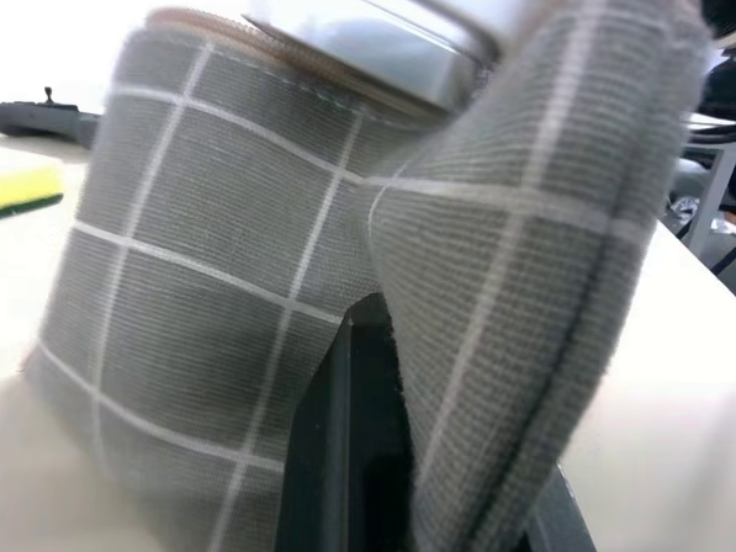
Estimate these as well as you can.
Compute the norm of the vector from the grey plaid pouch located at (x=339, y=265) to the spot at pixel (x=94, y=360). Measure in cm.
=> Roughly 4.9 centimetres
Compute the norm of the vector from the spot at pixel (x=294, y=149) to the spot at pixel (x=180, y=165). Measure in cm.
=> Roughly 2.1 centimetres
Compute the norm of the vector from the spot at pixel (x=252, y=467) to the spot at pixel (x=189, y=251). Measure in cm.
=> Roughly 4.1 centimetres
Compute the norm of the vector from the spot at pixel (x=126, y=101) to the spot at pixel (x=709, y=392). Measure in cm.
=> Roughly 24.6 centimetres
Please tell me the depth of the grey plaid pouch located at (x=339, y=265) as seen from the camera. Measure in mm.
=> Roughly 92 millimetres
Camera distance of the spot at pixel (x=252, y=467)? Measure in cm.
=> Roughly 8.8 centimetres
